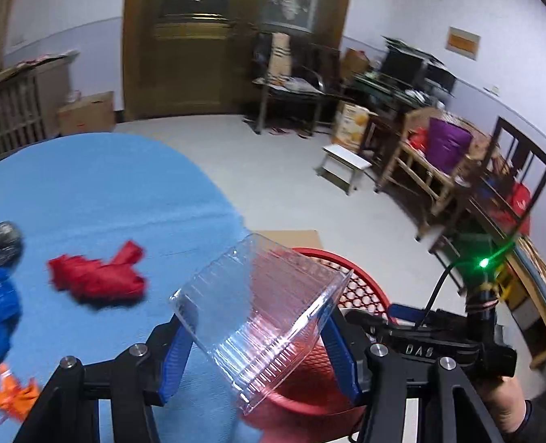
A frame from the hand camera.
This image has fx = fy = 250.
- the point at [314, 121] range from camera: 223.7 cm
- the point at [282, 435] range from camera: 24.0 cm
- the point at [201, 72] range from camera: 208.1 cm
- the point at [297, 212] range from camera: 136.9 cm
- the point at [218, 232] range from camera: 30.6 cm
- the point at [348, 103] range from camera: 202.5 cm
